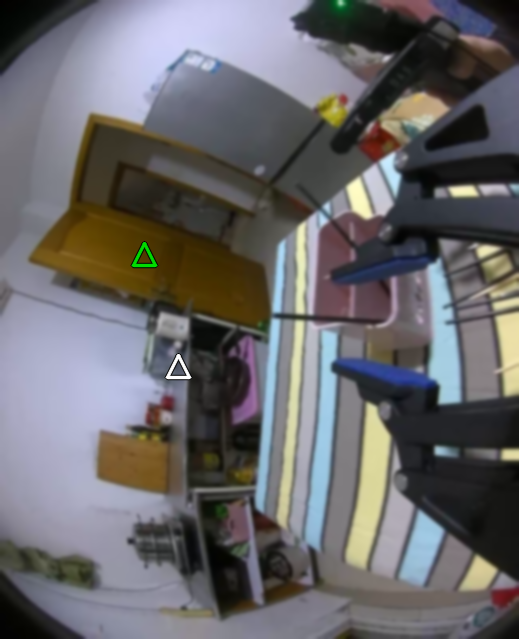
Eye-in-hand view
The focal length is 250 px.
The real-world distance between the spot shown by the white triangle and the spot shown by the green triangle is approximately 0.87m.
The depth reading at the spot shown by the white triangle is 1.40m.
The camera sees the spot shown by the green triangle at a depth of 1.58m.
